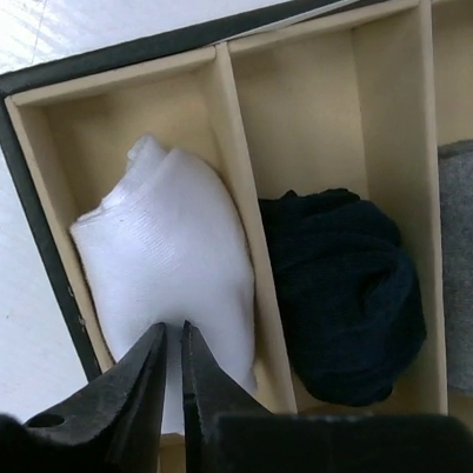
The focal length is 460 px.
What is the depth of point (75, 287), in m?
0.142
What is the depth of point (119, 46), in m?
0.120
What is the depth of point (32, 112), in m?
0.138
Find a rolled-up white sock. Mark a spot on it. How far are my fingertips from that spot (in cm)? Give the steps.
Where the fingertips would meet: at (174, 336), depth ~ 14.9 cm
Rolled-up white sock: at (161, 246), depth ~ 12.9 cm
Forward = object depth - fingertip depth = 12.9 - 14.9 = -2.0 cm
Right of the fingertips ~ -0.3 cm
Down from the fingertips ~ -2.7 cm
Straight-line distance = sqrt(forward**2 + right**2 + down**2) = sqrt((-2.0)**2 + (-0.3)**2 + (-2.7)**2) = 3.4 cm
